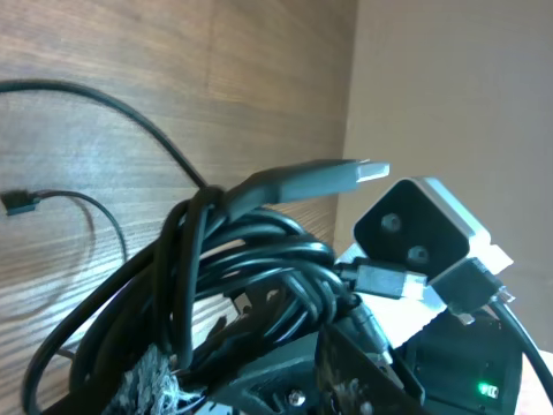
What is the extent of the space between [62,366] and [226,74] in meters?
0.320

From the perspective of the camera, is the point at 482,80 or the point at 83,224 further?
the point at 482,80

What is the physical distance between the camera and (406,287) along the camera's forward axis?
16.9 cm

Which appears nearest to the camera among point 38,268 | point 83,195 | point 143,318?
point 143,318

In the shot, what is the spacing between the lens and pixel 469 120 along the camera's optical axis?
2.275ft

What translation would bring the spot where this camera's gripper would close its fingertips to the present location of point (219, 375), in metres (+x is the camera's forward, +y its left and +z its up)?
(0.028, 0.010, -0.022)

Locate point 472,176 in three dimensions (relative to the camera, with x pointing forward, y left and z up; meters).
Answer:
(0.704, -0.353, 0.055)

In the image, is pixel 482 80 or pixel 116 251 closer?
pixel 116 251

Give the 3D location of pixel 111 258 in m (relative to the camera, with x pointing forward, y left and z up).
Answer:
(0.304, 0.140, -0.043)

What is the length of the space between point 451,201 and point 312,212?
0.530 metres

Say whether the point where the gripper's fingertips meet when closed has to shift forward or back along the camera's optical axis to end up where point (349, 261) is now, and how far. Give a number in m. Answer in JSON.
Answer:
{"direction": "forward", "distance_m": 0.087}

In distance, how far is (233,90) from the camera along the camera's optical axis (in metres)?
0.423

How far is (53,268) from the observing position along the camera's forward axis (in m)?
0.258

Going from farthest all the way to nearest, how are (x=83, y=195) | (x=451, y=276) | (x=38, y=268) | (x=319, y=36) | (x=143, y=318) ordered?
(x=319, y=36), (x=83, y=195), (x=38, y=268), (x=451, y=276), (x=143, y=318)

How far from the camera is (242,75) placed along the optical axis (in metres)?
0.435

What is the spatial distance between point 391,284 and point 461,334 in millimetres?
85

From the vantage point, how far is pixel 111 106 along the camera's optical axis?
0.282 metres

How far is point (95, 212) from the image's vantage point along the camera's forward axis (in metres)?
0.284

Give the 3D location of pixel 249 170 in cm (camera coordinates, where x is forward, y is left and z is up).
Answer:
(48.0, 3.6, 4.8)

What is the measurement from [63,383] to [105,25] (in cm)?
27.8

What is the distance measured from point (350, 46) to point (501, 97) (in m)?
0.281

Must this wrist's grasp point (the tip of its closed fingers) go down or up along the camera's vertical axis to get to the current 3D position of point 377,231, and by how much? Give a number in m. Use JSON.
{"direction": "up", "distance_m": 0.023}

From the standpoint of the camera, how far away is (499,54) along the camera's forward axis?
66.0 centimetres

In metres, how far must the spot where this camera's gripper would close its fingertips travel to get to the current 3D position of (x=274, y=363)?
0.039

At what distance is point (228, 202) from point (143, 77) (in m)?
0.255

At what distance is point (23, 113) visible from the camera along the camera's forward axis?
224 mm

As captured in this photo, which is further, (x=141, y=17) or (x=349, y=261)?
(x=141, y=17)
